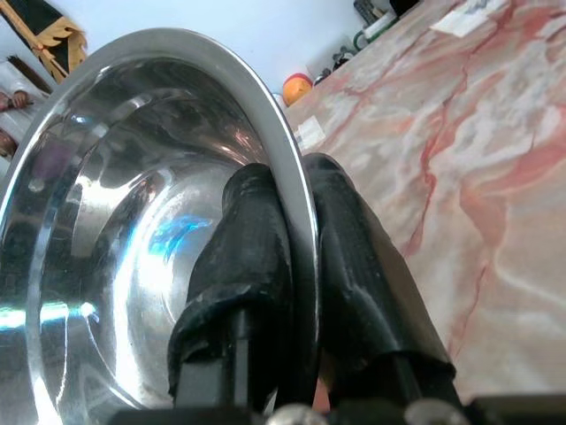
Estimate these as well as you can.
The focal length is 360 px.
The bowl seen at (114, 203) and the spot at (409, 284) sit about 12.9 centimetres from each other.
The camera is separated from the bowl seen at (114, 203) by 15.0 centimetres.
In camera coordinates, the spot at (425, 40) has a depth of 50.3 centimetres.
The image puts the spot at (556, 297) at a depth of 16.3 centimetres.
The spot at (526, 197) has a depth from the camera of 21.2 centimetres.
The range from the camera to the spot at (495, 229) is 21.1 centimetres.
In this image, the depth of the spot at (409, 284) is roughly 6.1 centimetres.
